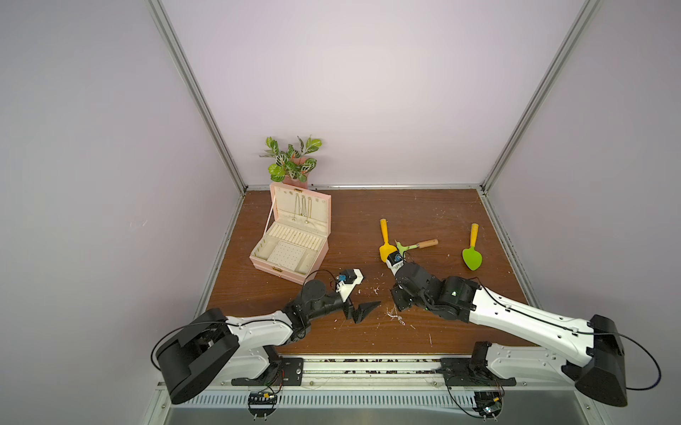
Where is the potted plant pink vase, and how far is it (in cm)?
(291, 167), 90.6 cm
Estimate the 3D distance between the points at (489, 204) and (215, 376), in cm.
123.9
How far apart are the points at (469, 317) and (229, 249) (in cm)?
89.6
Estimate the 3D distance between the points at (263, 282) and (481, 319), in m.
0.72
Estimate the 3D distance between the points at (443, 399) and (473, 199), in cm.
81.4
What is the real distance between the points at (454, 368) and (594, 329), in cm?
43.2
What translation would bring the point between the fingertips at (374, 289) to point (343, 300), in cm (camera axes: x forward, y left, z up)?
-5.9, 8.9, -1.1
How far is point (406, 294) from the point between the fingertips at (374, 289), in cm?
12.8
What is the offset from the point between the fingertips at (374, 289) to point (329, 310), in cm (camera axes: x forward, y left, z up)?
-7.1, 12.6, -3.4
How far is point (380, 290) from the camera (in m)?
0.91
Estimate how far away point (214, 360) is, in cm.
42.6
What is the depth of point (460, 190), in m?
1.24
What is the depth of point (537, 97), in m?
0.90
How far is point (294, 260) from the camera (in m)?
0.91
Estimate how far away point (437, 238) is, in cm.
102.9
